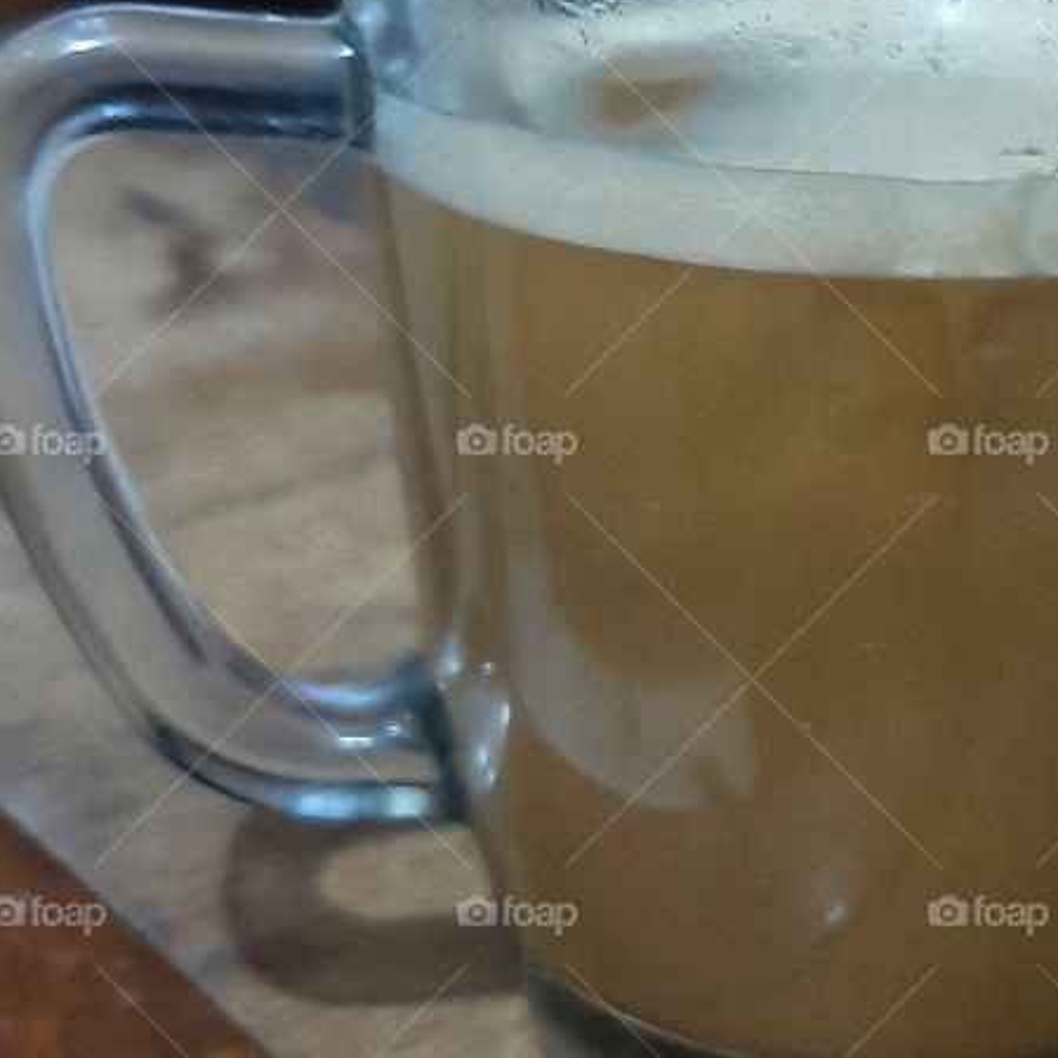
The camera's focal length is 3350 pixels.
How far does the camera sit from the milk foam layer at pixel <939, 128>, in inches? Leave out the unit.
8.5
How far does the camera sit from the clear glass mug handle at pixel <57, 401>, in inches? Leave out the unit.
9.3
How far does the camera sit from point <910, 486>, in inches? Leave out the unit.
8.4
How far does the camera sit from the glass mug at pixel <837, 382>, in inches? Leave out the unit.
8.3
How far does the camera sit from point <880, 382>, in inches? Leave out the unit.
8.3
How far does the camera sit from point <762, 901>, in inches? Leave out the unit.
8.9
